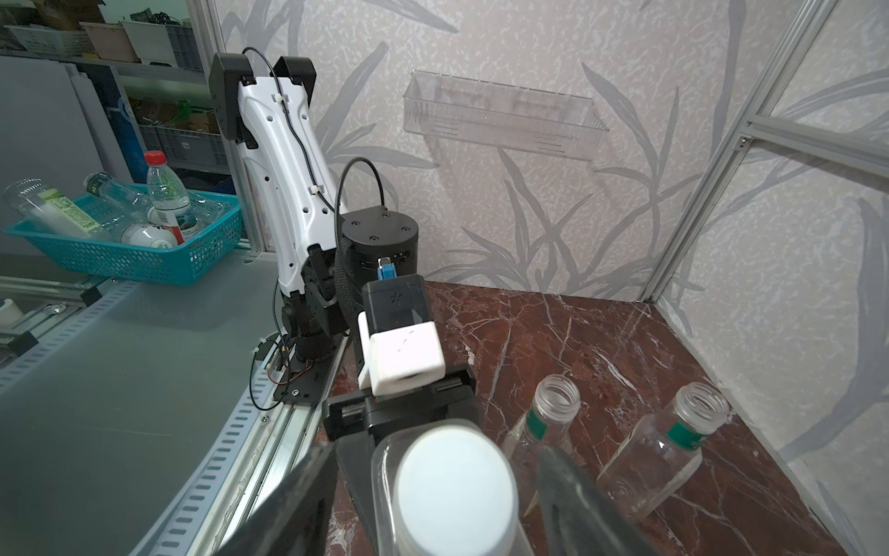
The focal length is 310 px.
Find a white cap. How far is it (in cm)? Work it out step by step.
Location: (455, 501)
Edge pixels: (394, 490), (516, 490)
Size in pixels = 516 - 394 = 122 px
Actual size: about 3.5 cm
Depth = focal length * actual size / size in pixels = 310 * 3.5 / 122 = 8.9 cm
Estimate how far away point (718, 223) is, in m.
0.656
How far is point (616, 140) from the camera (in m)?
0.644
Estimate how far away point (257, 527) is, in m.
0.063
